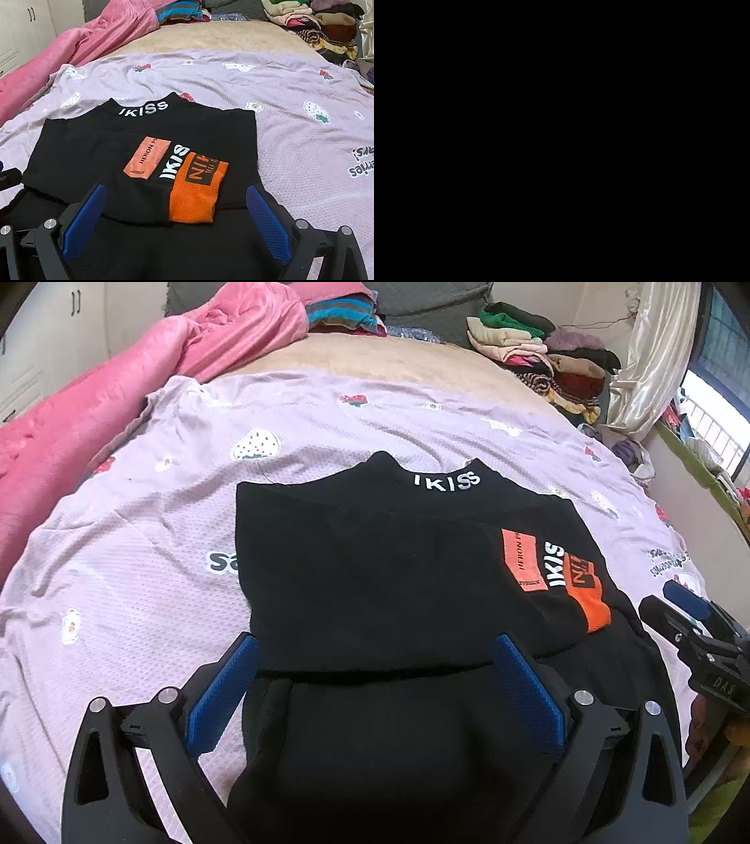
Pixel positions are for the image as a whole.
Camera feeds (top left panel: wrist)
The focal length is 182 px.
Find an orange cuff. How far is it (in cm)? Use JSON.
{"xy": [197, 193], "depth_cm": 18.9}
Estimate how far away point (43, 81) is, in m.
0.563
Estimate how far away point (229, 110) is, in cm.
30.2
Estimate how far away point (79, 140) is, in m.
0.285
